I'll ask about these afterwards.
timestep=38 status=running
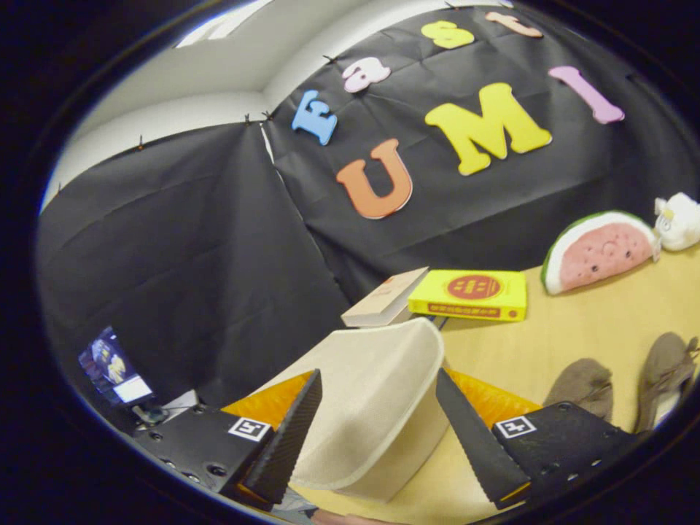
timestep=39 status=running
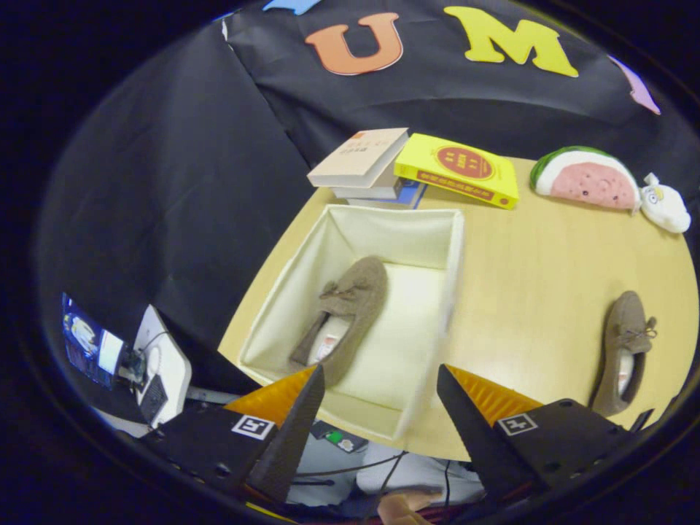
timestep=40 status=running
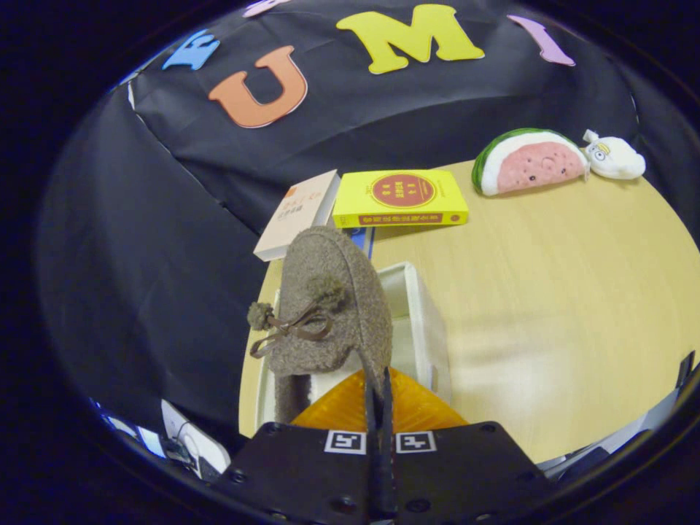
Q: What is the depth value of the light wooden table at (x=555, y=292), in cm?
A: 25.5 cm
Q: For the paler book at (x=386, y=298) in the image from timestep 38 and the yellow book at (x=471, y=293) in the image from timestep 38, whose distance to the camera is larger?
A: The paler book
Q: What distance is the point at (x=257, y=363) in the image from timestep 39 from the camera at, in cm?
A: 25.6 cm
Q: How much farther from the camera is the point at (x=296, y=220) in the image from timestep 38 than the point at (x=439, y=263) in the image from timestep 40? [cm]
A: 79.5 cm
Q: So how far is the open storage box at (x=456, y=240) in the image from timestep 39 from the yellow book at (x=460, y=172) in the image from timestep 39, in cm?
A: 28.8 cm
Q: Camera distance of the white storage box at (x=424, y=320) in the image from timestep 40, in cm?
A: 19.9 cm
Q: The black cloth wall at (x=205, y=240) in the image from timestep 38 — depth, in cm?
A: 91.5 cm
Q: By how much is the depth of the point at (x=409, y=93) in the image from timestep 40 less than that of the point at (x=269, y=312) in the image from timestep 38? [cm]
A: 49.1 cm
